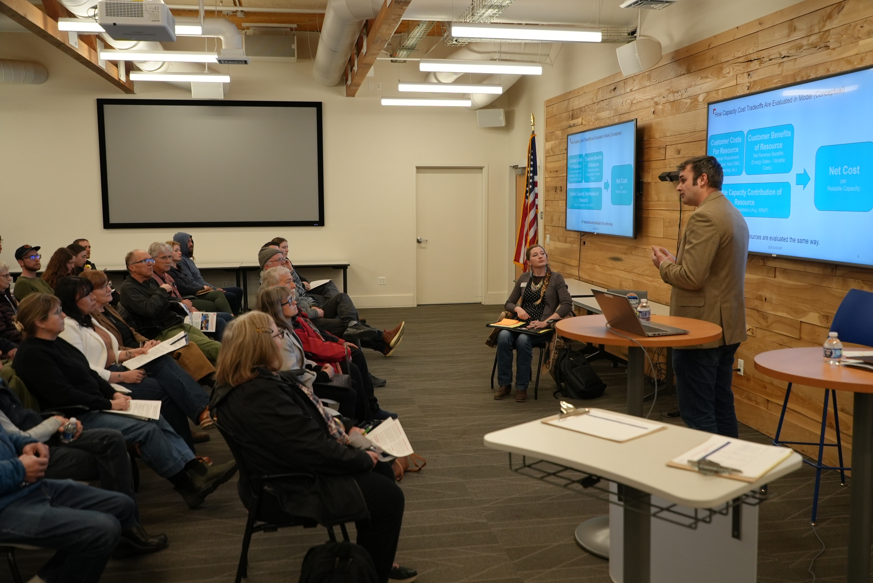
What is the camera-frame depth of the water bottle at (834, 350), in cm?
296.9
